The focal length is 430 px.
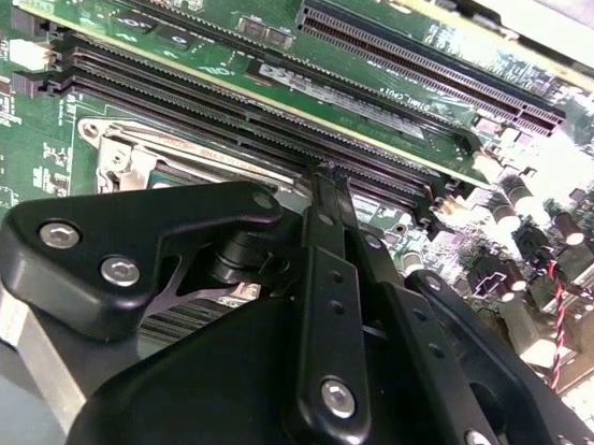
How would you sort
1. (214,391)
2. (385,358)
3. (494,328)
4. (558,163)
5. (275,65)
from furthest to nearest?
(494,328) > (558,163) > (275,65) > (385,358) > (214,391)

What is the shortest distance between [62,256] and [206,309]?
0.500 ft

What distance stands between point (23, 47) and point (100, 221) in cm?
7.8

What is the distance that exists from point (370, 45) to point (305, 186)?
50mm

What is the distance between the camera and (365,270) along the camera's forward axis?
0.11 m

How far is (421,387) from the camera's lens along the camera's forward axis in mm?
76

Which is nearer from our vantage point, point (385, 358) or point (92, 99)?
point (385, 358)

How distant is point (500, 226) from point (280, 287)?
0.10 meters

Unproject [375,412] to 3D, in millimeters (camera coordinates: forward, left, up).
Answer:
(75, -14, -33)

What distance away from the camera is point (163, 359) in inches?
2.61

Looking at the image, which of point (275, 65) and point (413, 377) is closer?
point (413, 377)

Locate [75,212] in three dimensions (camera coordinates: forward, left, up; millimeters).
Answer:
(79, 42, 2)

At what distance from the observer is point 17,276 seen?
69 millimetres

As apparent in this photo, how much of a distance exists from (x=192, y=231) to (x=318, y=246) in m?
0.03

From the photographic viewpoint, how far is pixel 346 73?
0.14 metres

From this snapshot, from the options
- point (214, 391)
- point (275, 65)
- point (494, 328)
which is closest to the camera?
point (214, 391)

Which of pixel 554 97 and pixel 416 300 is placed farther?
pixel 554 97

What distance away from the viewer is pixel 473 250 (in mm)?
180

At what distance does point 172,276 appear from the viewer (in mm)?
97

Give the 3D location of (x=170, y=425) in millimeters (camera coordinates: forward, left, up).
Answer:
(57, 17, -27)

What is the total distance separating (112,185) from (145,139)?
26mm

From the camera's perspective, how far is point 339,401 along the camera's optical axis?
2.55 inches

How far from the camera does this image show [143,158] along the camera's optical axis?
155mm
